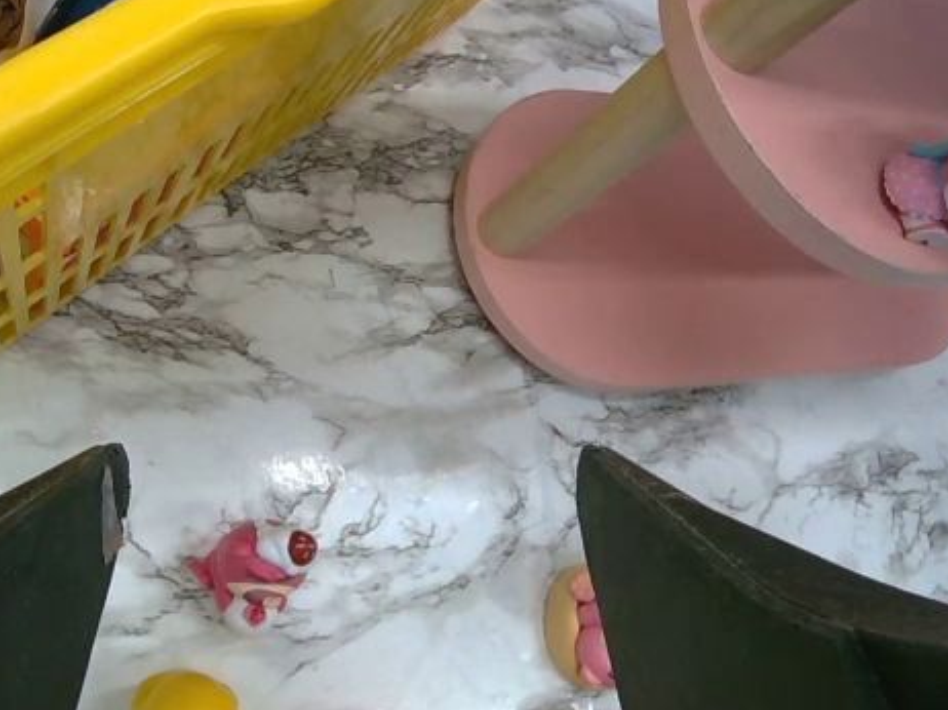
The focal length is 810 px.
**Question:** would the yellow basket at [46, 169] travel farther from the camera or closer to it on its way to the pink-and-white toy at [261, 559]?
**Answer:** farther

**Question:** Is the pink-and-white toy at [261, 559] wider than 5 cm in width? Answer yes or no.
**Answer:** no

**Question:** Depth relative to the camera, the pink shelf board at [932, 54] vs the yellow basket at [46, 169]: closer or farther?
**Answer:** farther

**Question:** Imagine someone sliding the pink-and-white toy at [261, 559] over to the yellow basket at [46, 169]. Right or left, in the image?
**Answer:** left

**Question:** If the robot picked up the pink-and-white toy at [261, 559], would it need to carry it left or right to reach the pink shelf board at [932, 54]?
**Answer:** right

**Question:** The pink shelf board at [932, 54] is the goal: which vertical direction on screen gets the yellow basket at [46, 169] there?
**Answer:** up

